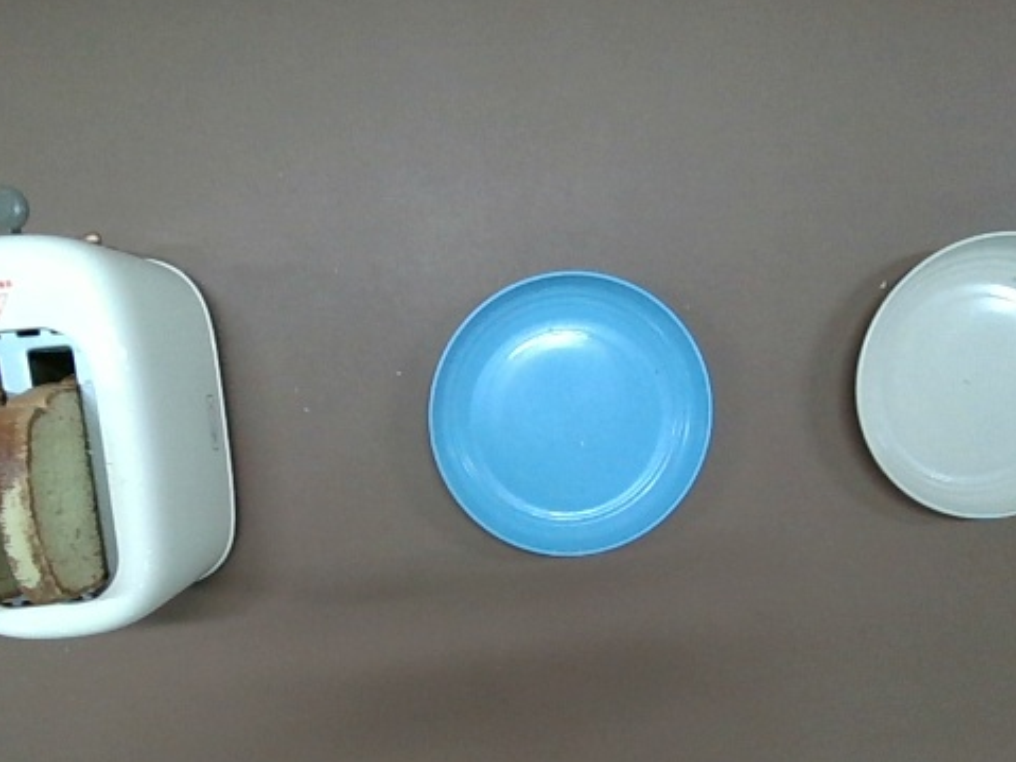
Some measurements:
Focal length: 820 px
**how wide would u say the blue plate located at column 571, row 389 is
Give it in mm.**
Probably around 198mm.

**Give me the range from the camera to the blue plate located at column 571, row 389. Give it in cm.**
Roughly 59.3cm from the viewpoint.

